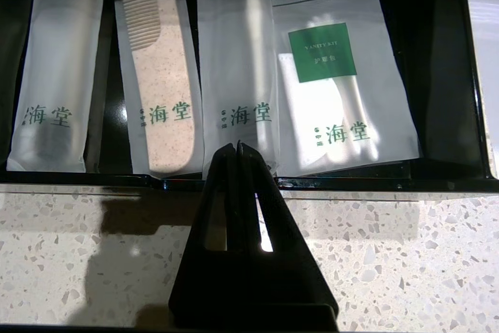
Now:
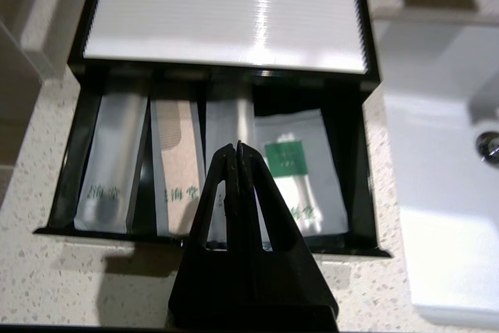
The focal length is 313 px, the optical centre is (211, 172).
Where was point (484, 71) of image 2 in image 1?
out of view
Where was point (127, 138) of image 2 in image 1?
[78, 34]
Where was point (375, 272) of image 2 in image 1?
[450, 216]
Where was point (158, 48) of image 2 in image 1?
out of view
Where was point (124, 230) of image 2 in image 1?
[82, 169]
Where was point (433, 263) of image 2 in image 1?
hidden
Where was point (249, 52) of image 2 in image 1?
out of view
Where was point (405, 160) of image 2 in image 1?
hidden
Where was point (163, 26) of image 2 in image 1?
out of view
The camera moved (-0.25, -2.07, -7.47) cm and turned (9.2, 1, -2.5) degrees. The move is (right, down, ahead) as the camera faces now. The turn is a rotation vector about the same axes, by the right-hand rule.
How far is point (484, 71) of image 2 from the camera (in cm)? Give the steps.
In image 1: out of view, so can't triangulate
Depth ≈ 40.0 cm
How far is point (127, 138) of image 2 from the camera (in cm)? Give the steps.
In image 1: (78, 34)
Lens distortion: small
Corrected for the turn = (78, 34) rotated by (-9.2, -1, 2.5) degrees = (84, 84)
Disparity in y = 84 − 138 = -54 px
Pixels from centre = 84 − 172 = -88 px
Depth = (focal length × move down − pixels from centre × move ahead) / disparity = (313 × (-2.07) − (-88) × (-7.47)) / (-54) = (-647.91 − 657.36) / (-54) = -1305.27 / (-54) = 24.2 cm
